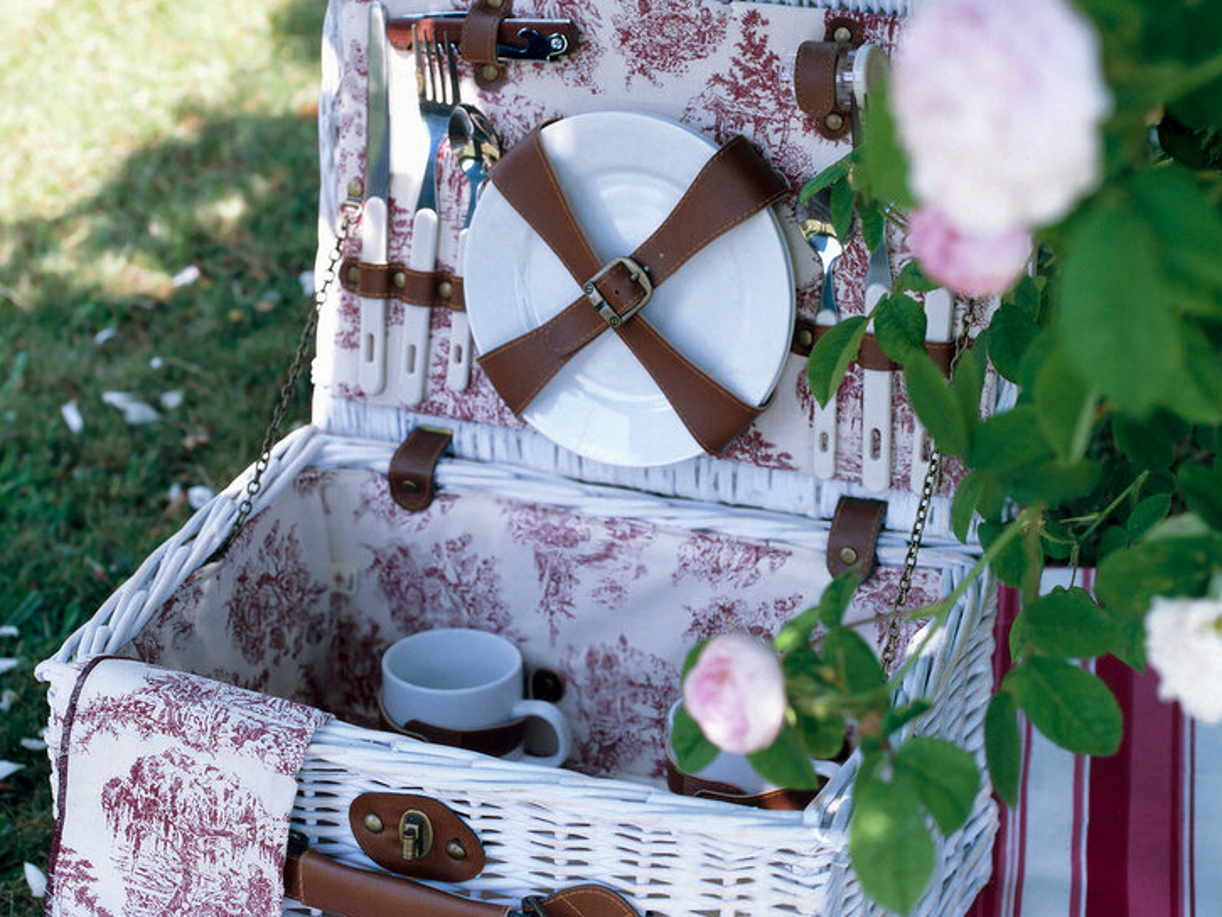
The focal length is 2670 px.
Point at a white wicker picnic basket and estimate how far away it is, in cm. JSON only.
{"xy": [582, 582], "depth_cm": 139.7}
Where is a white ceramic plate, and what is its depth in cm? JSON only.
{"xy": [686, 307], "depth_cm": 132.6}
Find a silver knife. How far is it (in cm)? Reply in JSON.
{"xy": [378, 209], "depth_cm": 137.8}
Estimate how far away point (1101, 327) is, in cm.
79.1
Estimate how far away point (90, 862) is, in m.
1.20
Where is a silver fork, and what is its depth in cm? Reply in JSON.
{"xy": [428, 201], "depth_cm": 137.2}
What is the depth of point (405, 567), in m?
1.43
